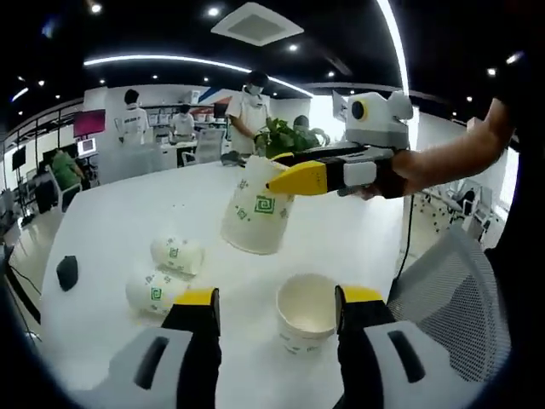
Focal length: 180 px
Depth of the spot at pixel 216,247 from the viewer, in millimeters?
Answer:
About 367 millimeters.
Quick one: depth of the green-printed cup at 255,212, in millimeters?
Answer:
About 159 millimeters.
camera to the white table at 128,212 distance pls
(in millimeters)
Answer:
About 443 millimeters.
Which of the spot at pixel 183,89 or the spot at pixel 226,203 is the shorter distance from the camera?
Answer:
The spot at pixel 226,203.
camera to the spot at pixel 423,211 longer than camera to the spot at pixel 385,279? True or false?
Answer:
True.
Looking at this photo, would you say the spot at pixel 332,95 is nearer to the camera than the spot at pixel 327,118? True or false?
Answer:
True.
